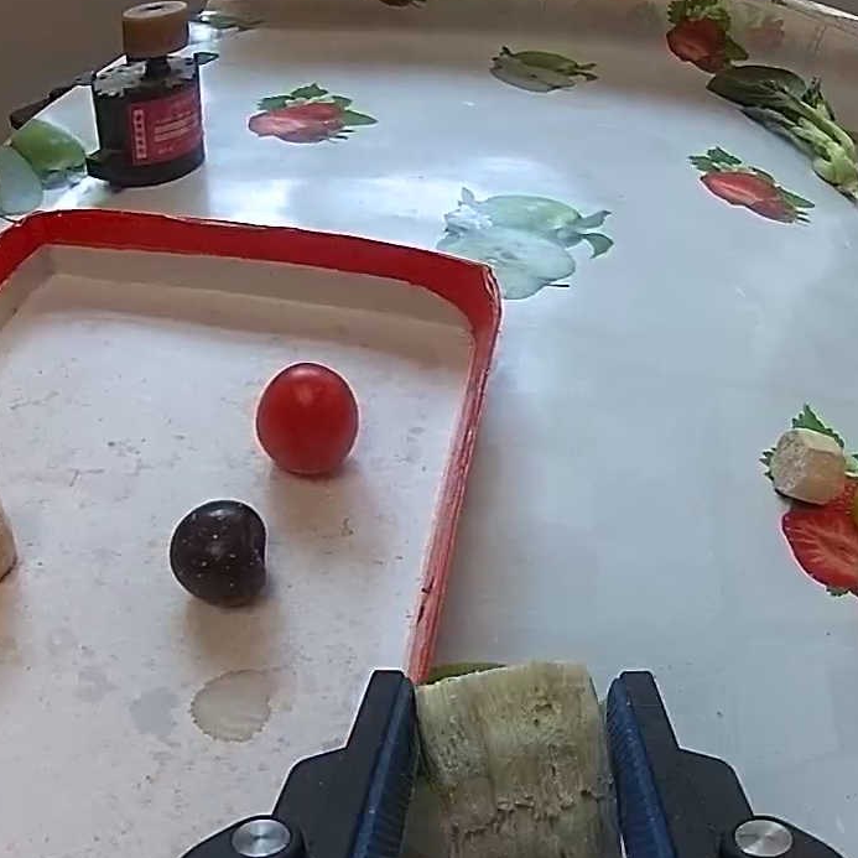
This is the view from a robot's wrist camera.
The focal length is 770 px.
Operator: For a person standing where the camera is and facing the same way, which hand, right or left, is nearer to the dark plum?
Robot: left
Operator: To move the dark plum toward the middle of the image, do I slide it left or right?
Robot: right
